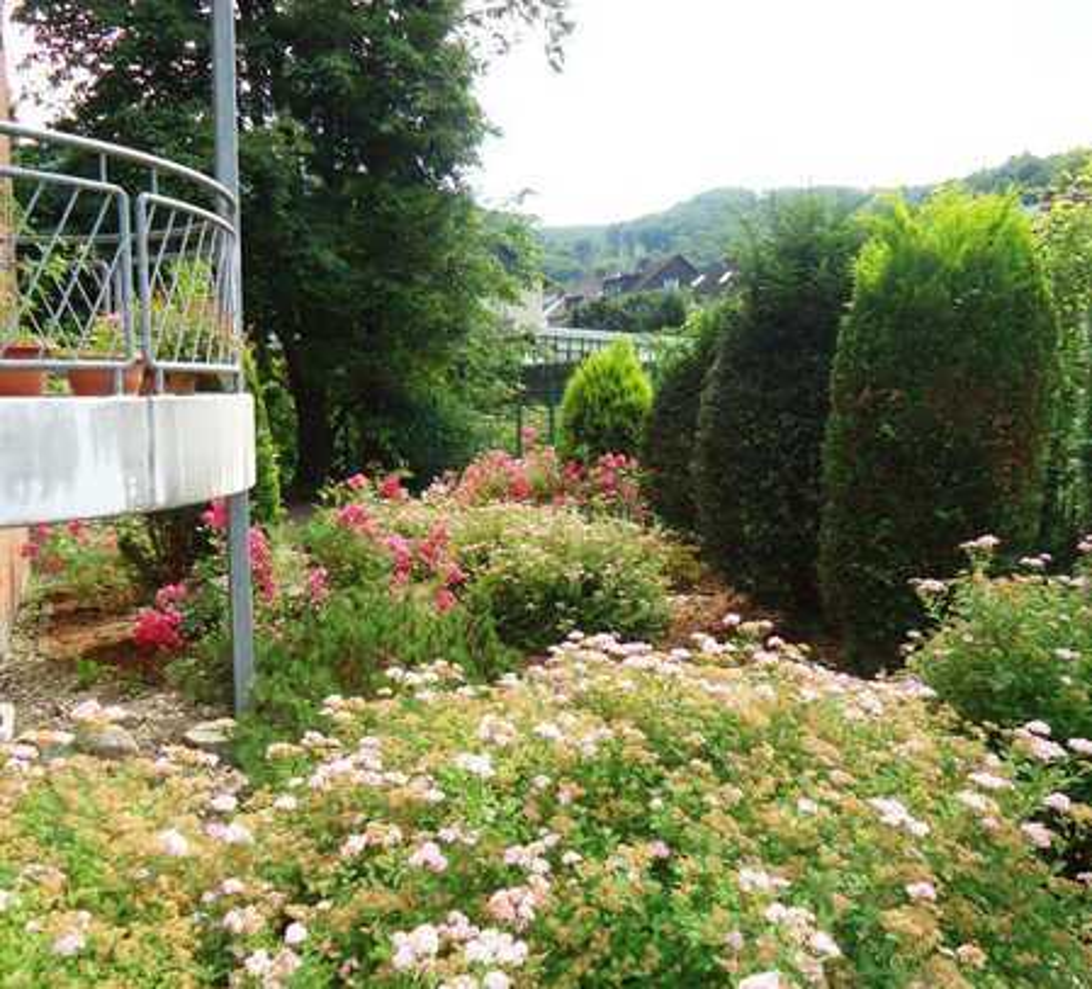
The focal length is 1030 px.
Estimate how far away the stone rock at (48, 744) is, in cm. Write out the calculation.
Endpoints: (14, 741), (74, 739)
Real size ≈ 17.3 cm
Size in pixels = sqrt((74 - 14)^2 + (741 - 739)^2) = 60 px
Depth = focal length * real size / size in pixels = 1030 * 17.3 / 60 = 297.0 cm
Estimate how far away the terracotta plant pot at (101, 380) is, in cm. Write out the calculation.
Endpoints: (68, 385), (143, 376)
Real size ≈ 28.8 cm
Size in pixels = sqrt((143 - 68)^2 + (385 - 376)^2) = 76 px
Depth = focal length * real size / size in pixels = 1030 * 28.8 / 76 = 390.3 cm
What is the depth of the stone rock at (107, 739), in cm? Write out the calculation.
Endpoints: (77, 743), (135, 739)
Real size ≈ 26.4 cm
Size in pixels = sqrt((135 - 77)^2 + (743 - 739)^2) = 58 px
Depth = focal length * real size / size in pixels = 1030 * 26.4 / 58 = 468.8 cm
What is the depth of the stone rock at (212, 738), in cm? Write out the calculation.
Endpoints: (182, 735), (234, 735)
Real size ≈ 24.3 cm
Size in pixels = 234 - 182 = 52 px
Depth = focal length * real size / size in pixels = 1030 * 24.3 / 52 = 481.3 cm
